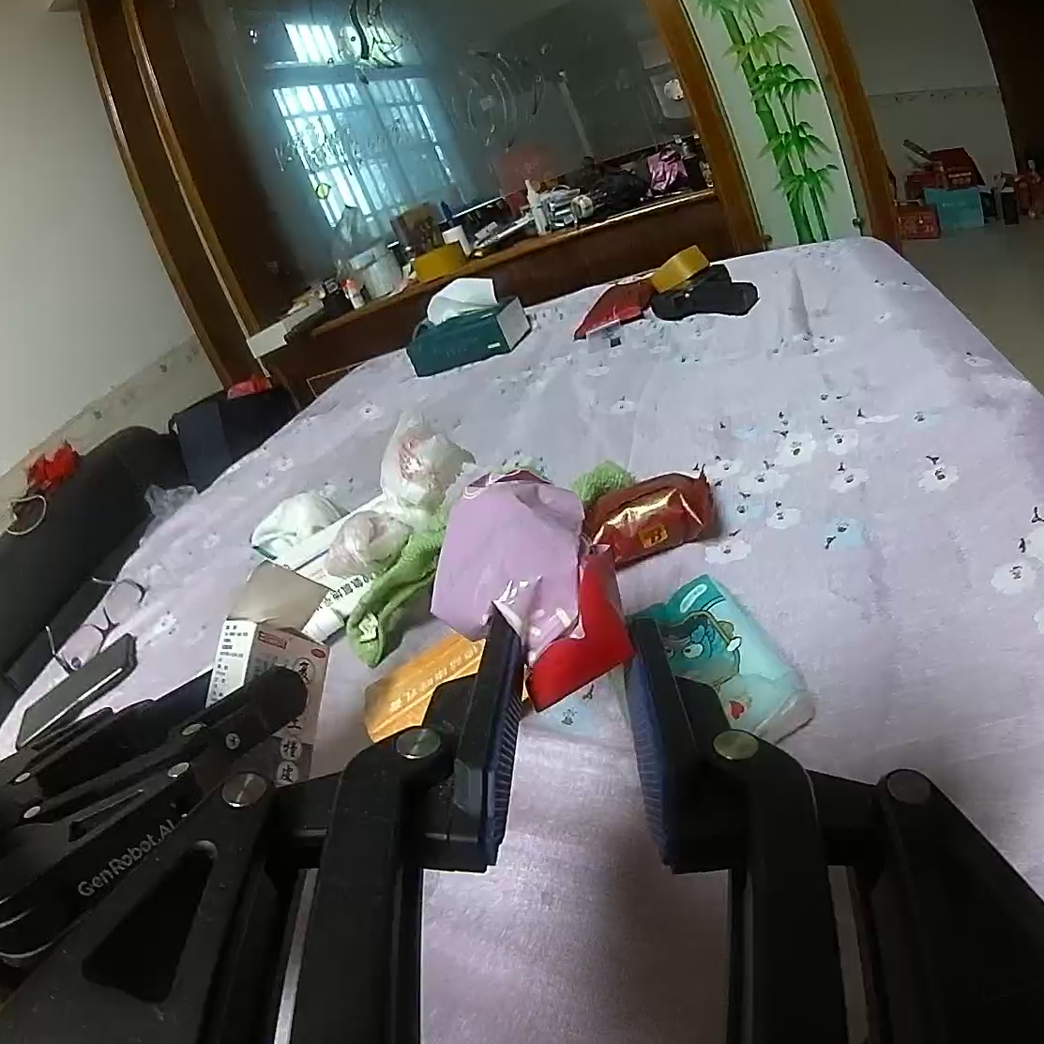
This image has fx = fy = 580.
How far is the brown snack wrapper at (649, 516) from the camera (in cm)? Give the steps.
Actual size ≈ 3.3 cm
Edges: (638, 484), (662, 549)
Size in pixels = √((662 - 638)² + (549 - 484)²) = 69 px
Distance from the camera = focal length · actual size / size in pixels = 580 · 3.3 / 69 = 27.7 cm
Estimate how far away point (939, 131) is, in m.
2.911
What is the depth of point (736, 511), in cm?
28.2
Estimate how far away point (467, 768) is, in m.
0.076
